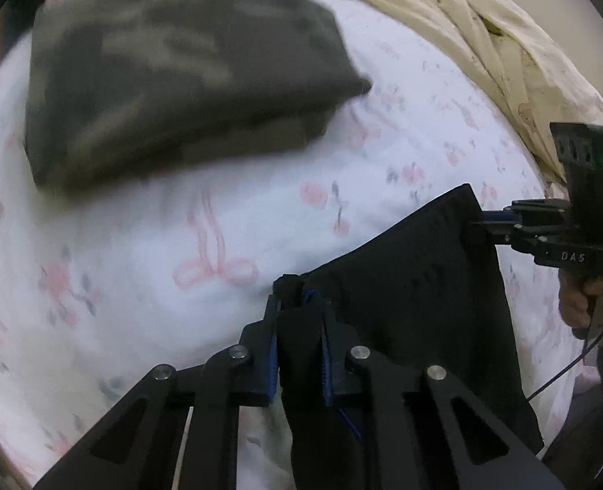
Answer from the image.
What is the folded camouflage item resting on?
A floral sheet
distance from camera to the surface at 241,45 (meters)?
Around 0.12 meters
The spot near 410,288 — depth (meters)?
Around 0.16 meters
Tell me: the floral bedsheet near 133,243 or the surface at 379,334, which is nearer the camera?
The floral bedsheet near 133,243
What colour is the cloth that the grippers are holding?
Black
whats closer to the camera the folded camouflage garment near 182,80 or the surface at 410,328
The folded camouflage garment near 182,80
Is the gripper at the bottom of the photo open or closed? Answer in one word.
Closed
